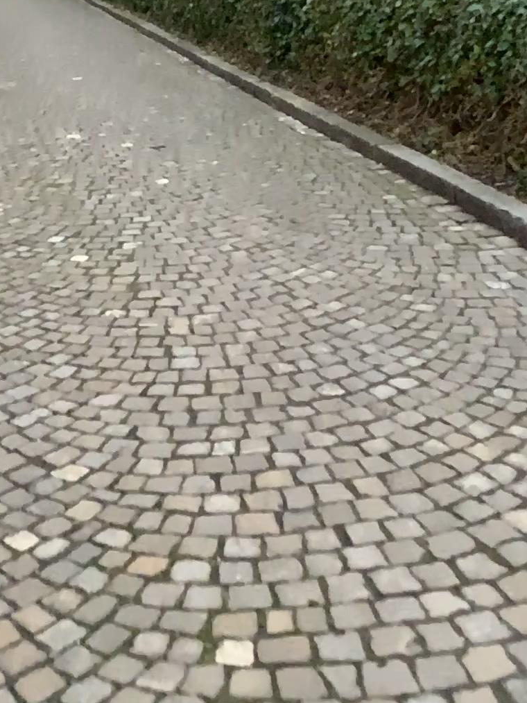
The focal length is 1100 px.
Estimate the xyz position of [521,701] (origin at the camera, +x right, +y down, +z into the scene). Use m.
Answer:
(0.49, 0.66, 2.18)

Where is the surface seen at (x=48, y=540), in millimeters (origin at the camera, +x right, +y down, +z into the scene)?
(-526, 458, 2748)

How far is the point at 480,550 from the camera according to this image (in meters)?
2.67

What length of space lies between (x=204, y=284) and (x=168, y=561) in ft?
6.29

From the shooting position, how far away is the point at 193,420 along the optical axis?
11.0 feet

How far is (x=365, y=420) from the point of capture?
333cm

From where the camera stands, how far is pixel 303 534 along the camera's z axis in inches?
108

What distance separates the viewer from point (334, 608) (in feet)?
8.10

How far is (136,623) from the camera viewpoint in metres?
2.43

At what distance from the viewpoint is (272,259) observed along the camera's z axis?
4.68 m

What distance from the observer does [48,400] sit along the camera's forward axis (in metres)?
3.50

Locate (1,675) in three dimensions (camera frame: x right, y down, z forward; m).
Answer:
(-0.52, 0.64, 2.28)

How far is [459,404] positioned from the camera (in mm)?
3414
